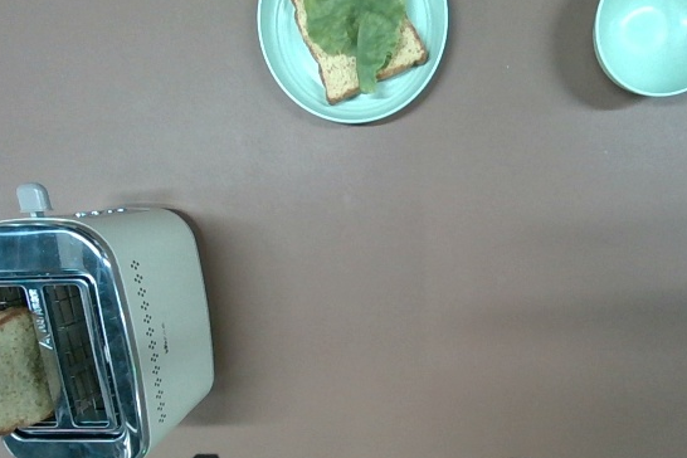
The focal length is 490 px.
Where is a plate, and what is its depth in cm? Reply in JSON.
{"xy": [292, 66], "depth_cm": 52.9}
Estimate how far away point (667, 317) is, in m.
0.58
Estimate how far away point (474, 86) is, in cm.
53.3
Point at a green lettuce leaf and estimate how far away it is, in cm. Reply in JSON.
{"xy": [356, 25], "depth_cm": 49.4}
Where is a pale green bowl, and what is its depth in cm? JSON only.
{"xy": [661, 43], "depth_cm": 50.1}
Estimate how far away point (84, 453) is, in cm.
47.3
